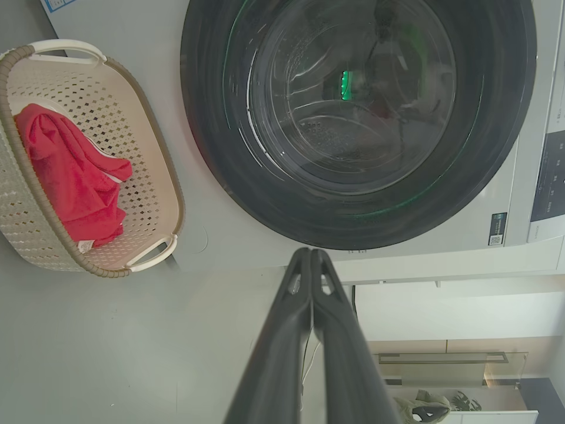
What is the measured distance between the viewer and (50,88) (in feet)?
1.391

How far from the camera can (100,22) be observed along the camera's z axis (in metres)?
0.439

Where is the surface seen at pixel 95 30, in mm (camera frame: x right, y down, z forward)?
(-276, -268, 444)

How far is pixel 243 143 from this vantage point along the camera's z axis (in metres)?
0.475

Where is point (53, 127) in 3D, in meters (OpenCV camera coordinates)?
(-0.266, -0.098, 0.351)

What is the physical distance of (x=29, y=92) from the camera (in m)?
0.413

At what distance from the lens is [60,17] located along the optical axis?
17.08 inches

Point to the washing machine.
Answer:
(522, 194)

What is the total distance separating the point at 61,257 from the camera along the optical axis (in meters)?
0.370

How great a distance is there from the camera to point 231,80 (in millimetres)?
429

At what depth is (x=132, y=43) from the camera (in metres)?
0.452
